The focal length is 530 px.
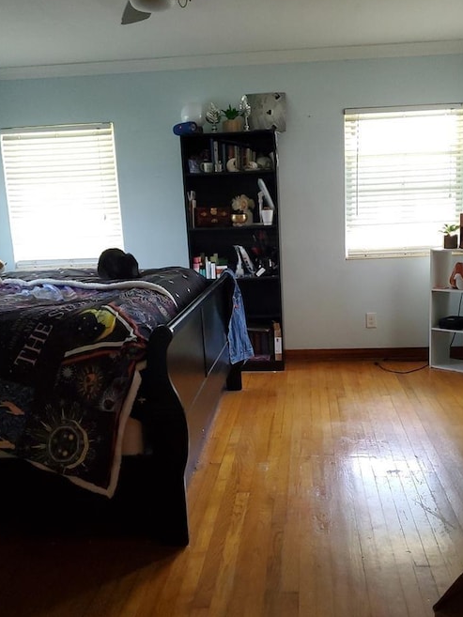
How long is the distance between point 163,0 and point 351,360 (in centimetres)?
294

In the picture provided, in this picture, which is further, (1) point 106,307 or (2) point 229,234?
(2) point 229,234

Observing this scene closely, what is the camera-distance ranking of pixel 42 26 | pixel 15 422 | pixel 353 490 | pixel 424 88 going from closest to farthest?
pixel 15 422, pixel 353 490, pixel 42 26, pixel 424 88

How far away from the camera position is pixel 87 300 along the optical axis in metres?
2.20

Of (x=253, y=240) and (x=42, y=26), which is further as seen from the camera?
(x=253, y=240)

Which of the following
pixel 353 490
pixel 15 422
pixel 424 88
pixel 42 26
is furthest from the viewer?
pixel 424 88

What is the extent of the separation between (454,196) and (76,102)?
3.06 metres

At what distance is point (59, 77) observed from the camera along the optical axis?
4.22 m

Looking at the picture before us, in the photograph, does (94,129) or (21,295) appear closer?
(21,295)

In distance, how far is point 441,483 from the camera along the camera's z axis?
2279 mm

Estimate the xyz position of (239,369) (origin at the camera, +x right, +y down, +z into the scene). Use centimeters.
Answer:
(6, 43, 370)

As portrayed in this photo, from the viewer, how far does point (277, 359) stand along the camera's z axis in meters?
4.12

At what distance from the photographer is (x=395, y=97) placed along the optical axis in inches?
155

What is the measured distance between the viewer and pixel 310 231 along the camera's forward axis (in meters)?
4.19

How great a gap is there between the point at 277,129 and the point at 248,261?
3.36 ft

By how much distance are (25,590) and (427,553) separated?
4.51 ft

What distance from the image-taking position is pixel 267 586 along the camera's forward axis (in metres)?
1.72

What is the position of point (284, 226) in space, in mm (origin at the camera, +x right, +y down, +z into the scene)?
(424, -654, 4212)

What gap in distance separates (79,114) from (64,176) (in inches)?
19.8

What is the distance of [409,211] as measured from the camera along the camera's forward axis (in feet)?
13.4

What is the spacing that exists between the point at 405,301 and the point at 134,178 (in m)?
2.40

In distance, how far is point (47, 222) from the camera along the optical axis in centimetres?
446

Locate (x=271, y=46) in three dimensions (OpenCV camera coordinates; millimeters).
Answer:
(296, -1900, 3835)
